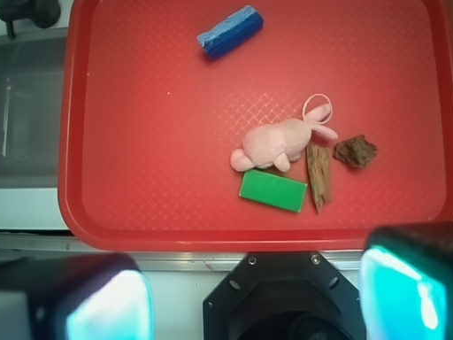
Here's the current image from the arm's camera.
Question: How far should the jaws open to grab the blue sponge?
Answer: The blue sponge is approximately 29 millimeters in width.

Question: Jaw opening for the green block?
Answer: Side to side, the width of the green block is about 31 millimeters.

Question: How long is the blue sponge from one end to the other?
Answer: Tip to tip, the blue sponge measures about 69 millimeters.

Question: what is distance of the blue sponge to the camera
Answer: From the viewpoint of this photo, the blue sponge is 295 millimeters away.

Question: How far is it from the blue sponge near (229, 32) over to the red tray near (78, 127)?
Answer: Straight-line distance, the blue sponge to the red tray: 187 millimeters.

